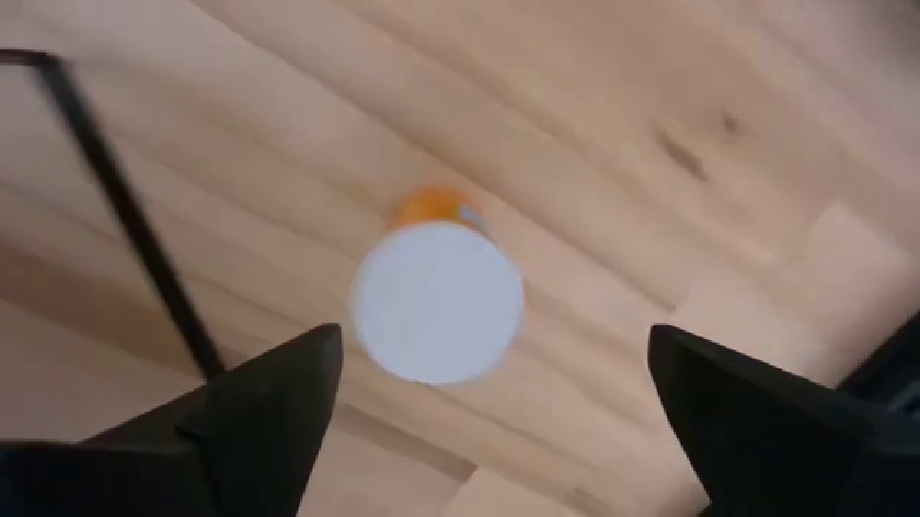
Query: left or right to line up w/ the white cap?
Result: left
Query: I need the approach-axis distance from the fingertips to the white cap. Give it in mm.
Result: about 14 millimeters
